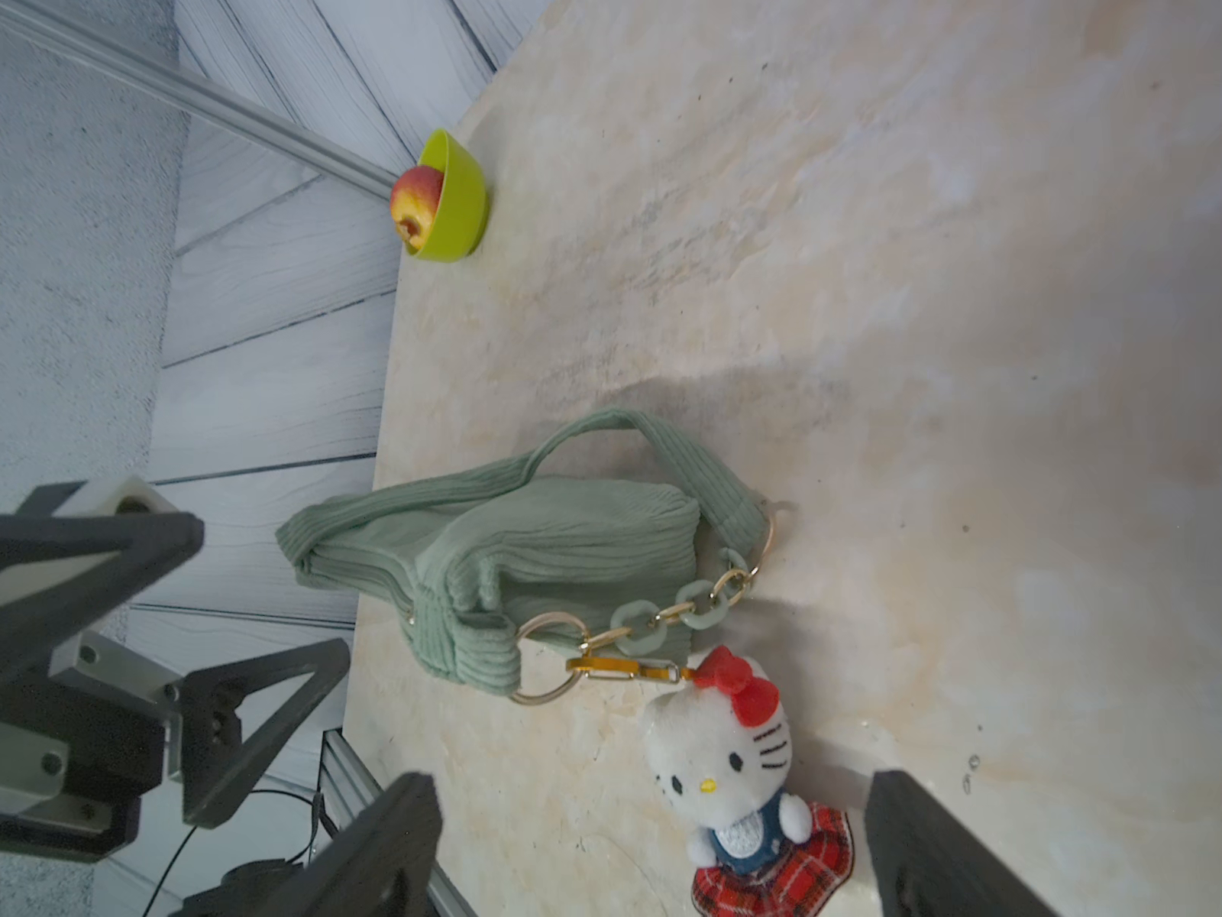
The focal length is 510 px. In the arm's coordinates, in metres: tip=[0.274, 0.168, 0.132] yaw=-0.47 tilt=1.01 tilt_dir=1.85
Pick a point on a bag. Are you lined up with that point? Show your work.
Bag: pixel (560, 547)
Where the gripper would land if it went straight down: (912, 697)
Error right in the picture: about -0.091 m
Error up in the picture: about 0.047 m
Picture right, in the arm's axes = (cos(yaw), sin(yaw)) = (cos(-0.47), sin(-0.47)) = (0.892, -0.453)
Picture up, in the arm's axes = (-sin(yaw), cos(yaw)) = (0.453, 0.892)
Move = error right * picture right + error up * picture up = -0.091 * (0.892, -0.453) + 0.047 * (0.453, 0.892) = (-0.060, 0.083) m
Target = tip + move = (0.274, 0.168) + (-0.060, 0.083) = (0.214, 0.251) m
Distance to move = sqrt((-0.060)^2 + 0.083^2) = 0.102 m
Lined up (within 0.02 m)? 0.102 >= 0.02, so no
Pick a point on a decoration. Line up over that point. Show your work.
Decoration: pixel (743, 778)
Where the gripper would land if it went straight down: (912, 697)
Error right in the picture: about -0.041 m
Error up in the picture: about -0.024 m
Picture right, in the arm's axes = (cos(yaw), sin(yaw)) = (cos(-0.47), sin(-0.47)) = (0.892, -0.453)
Picture up, in the arm's axes = (-sin(yaw), cos(yaw)) = (0.453, 0.892)
Move = error right * picture right + error up * picture up = -0.041 * (0.892, -0.453) + (-0.024) * (0.453, 0.892) = (-0.047, -0.003) m
Target = tip + move = (0.274, 0.168) + (-0.047, -0.003) = (0.227, 0.165) m
Distance to move = sqrt((-0.047)^2 + (-0.003)^2) = 0.047 m
Lined up already (within 0.02 m)? 0.047 >= 0.02, so no
